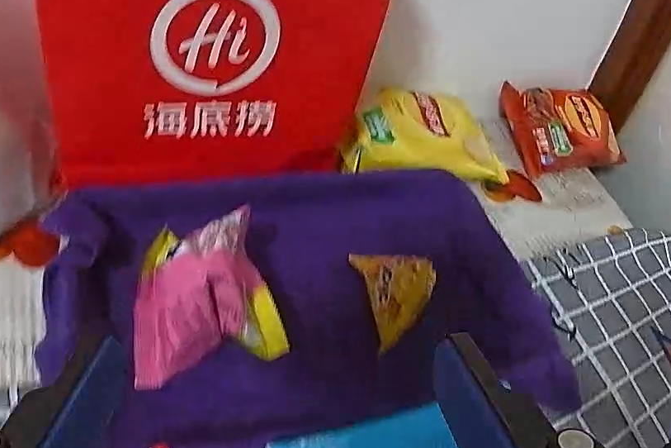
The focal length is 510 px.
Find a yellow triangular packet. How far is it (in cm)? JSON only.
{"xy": [394, 299], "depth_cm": 33.4}
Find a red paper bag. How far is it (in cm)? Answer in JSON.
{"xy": [213, 14], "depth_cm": 29.9}
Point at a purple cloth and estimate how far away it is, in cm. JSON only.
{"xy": [337, 229], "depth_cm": 41.6}
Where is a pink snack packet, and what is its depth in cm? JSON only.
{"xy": [196, 303], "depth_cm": 28.8}
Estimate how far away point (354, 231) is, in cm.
41.7
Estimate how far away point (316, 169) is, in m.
0.42
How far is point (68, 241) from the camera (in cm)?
32.7
